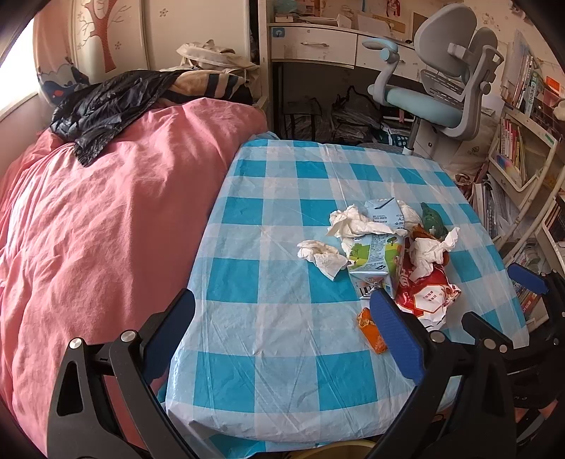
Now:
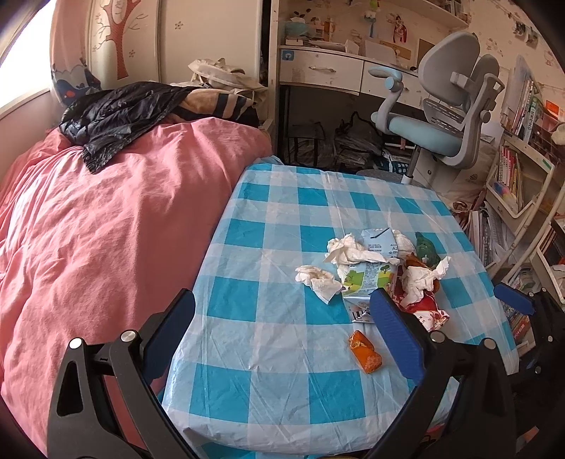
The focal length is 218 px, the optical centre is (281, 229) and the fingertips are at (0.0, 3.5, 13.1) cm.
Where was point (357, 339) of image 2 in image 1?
[366, 317]
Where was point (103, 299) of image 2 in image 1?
[99, 292]
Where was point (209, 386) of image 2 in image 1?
[212, 375]
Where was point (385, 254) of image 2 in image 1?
[391, 225]
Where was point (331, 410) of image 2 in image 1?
[341, 395]
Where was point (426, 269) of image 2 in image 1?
[434, 240]
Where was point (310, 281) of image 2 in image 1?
[313, 256]
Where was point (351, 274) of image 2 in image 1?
[357, 247]
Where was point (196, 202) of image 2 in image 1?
[190, 183]
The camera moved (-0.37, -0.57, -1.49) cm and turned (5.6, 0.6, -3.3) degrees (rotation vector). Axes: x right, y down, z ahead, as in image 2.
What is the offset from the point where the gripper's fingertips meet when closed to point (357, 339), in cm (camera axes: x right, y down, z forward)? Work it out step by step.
In image 1: (366, 317)
Lens distortion: too large to triangulate
Depth: about 19.5 cm
Right of the camera: about 7.9 cm
Down from the camera: about 11.4 cm
Offset = (right, down, depth) - fingertips = (7.9, 11.4, 19.5) - (0.0, 3.5, 13.1) = (7.9, 7.9, 6.4) cm
Would the fingertips close on that exact spot? no
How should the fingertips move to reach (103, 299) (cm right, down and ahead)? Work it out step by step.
In image 1: (99, 292)
Lens distortion: too large to triangulate
Depth: about 17.1 cm
Right of the camera: about -19.7 cm
Down from the camera: about 7.7 cm
Offset = (right, down, depth) - fingertips = (-19.7, 7.7, 17.1) - (0.0, 3.5, 13.1) = (-19.7, 4.2, 4.0) cm
Would the fingertips close on that exact spot? no
